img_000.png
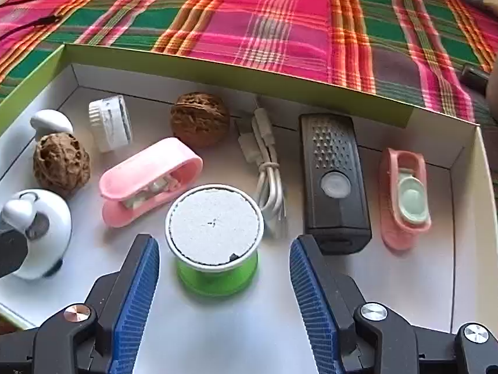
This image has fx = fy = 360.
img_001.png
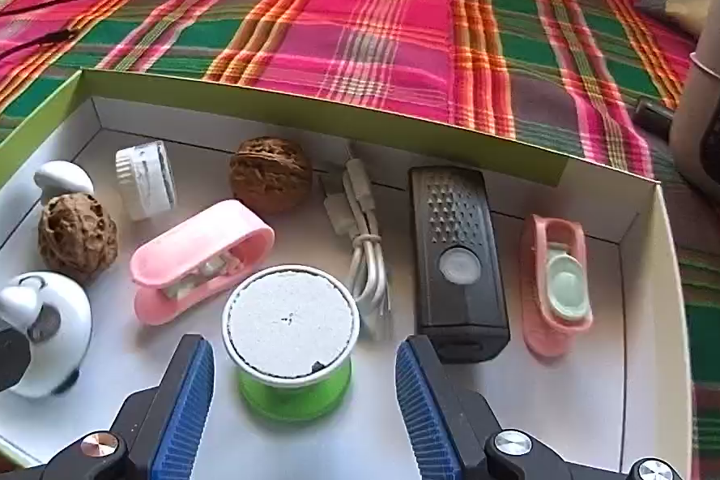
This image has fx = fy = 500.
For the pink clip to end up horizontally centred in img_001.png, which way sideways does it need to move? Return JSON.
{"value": "right"}
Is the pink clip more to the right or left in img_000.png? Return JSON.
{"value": "left"}
